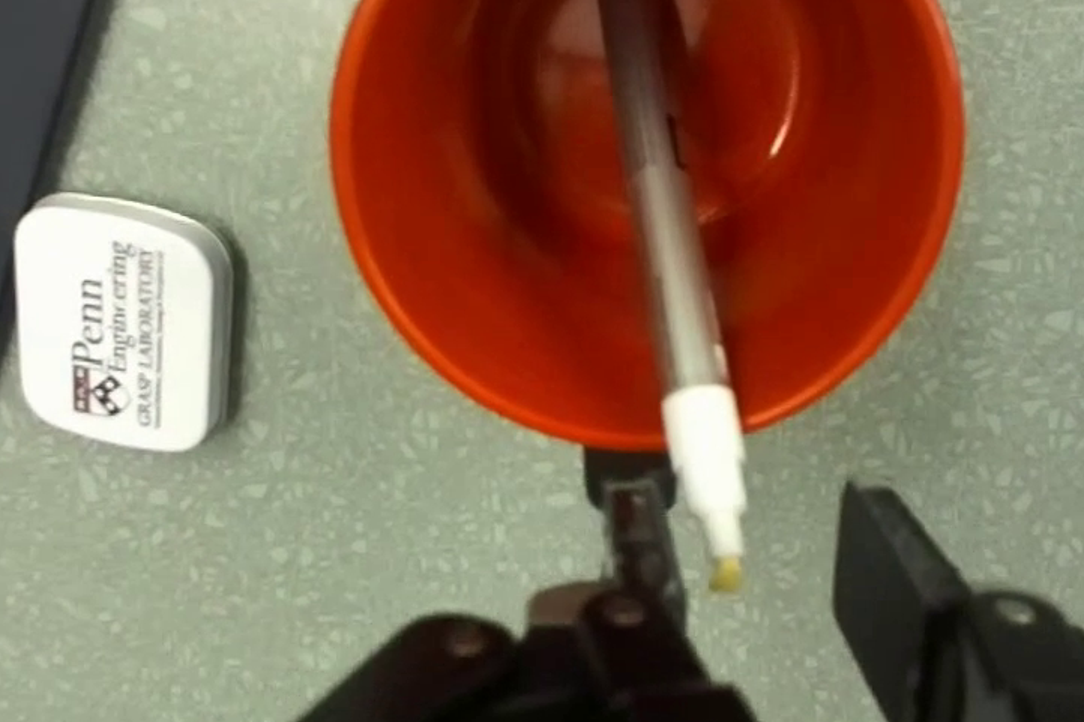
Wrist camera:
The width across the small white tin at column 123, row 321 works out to 52 millimeters.
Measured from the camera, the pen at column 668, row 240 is 173 millimeters away.
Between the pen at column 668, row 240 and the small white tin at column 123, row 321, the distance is 146 millimeters.
